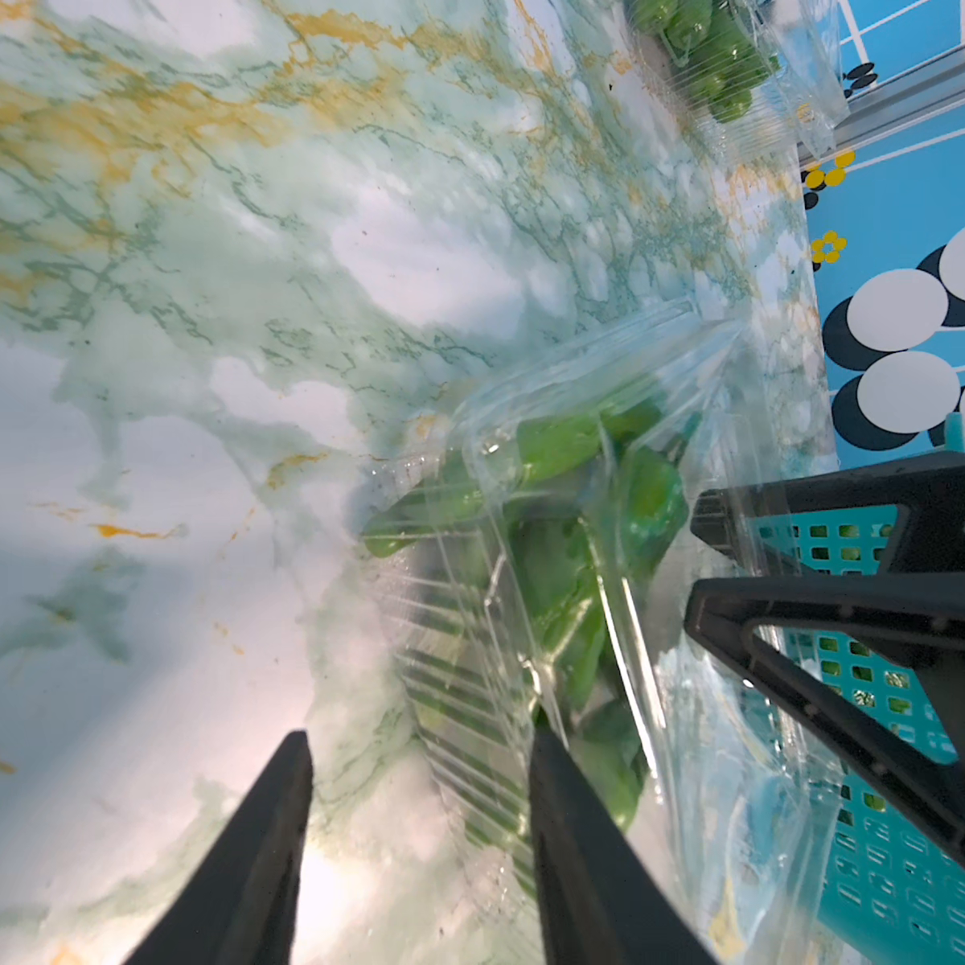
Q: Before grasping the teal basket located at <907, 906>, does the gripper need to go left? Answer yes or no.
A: No
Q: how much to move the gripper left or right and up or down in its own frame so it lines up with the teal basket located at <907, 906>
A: 21.8 centimetres to the right, then 18.7 centimetres down
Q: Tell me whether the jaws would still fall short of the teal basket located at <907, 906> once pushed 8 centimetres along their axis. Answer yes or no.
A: No
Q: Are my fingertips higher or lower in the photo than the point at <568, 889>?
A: Higher
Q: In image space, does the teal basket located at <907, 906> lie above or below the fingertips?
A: Below
